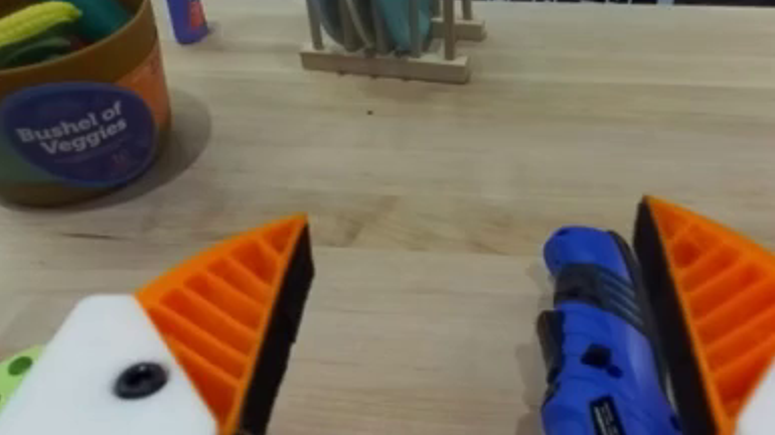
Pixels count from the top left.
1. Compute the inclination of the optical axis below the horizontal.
42°.
